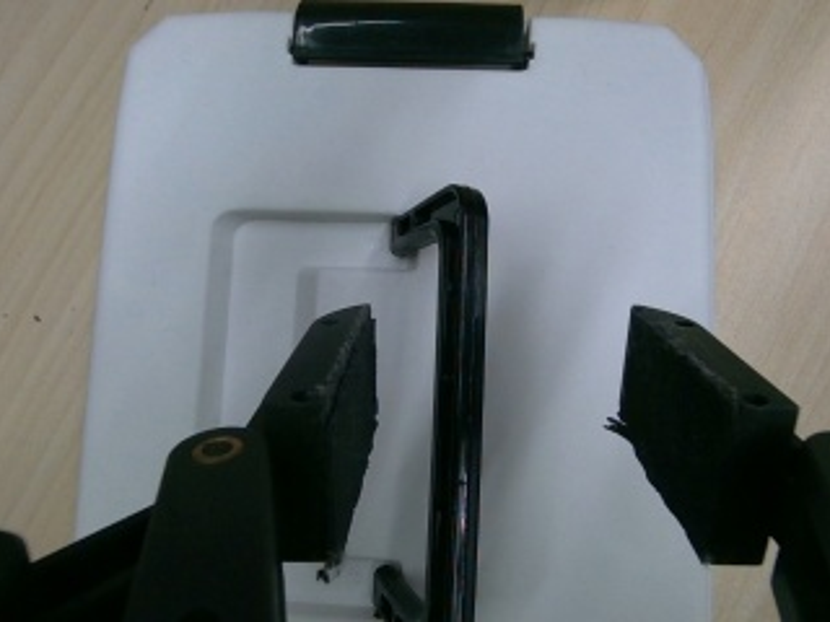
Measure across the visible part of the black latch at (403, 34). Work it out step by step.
True size ≈ 6.7 cm
Endpoints: (294, 32), (527, 37)
Size in the image = sqrt((527 - 294)^2 + (37 - 32)^2) = 233 px
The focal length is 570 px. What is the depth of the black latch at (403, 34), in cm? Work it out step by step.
Distance from the camera = focal length * true size / size in the image = 570 * 6.7 / 233 = 16.4 cm
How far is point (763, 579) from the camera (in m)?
0.172
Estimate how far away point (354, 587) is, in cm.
15.2
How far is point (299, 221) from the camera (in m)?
0.161
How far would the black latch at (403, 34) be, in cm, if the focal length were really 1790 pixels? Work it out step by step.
Distance from the camera = focal length * true size / size in the image = 1790 * 6.7 / 233 = 51.5 cm
